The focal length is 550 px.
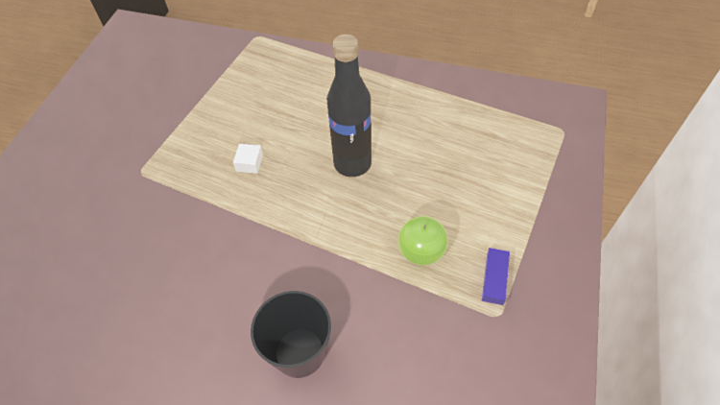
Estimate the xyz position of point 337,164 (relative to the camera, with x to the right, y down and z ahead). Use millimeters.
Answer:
(-34, -57, 831)

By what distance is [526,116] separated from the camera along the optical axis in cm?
90.3

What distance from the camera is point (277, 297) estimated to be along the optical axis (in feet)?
2.10

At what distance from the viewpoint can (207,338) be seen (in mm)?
702

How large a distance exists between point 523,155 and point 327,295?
37.9 cm

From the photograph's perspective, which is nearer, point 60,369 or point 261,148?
point 60,369

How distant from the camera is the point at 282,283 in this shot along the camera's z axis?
0.74m

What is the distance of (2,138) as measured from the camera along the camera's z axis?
189.2 cm

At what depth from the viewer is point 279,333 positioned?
2.250ft

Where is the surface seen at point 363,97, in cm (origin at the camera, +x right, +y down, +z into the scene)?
(0.5, -13.8, 72.3)

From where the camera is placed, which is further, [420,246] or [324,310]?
[420,246]

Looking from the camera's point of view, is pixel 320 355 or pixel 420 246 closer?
pixel 320 355

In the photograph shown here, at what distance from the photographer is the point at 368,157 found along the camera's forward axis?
82.3 cm

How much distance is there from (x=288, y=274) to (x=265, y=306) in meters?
0.12

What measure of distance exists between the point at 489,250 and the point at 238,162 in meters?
0.39

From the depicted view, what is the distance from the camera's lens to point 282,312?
66.5 cm

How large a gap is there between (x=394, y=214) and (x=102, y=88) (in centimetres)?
56.8

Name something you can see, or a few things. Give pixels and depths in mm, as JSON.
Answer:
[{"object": "cup", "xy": [292, 332], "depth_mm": 699}, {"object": "block", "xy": [248, 158], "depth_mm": 838}, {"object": "bottle", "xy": [349, 111], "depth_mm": 725}]
